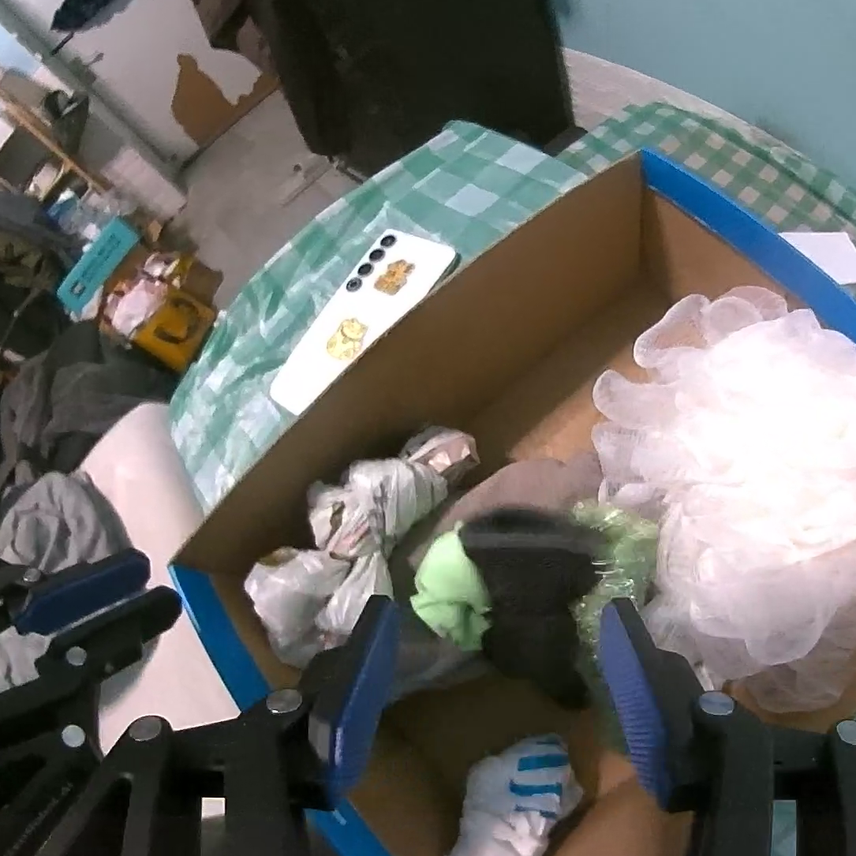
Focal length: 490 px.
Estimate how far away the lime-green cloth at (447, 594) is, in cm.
23.0
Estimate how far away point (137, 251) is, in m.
1.19
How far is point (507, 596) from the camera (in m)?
0.20
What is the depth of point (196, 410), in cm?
33.9
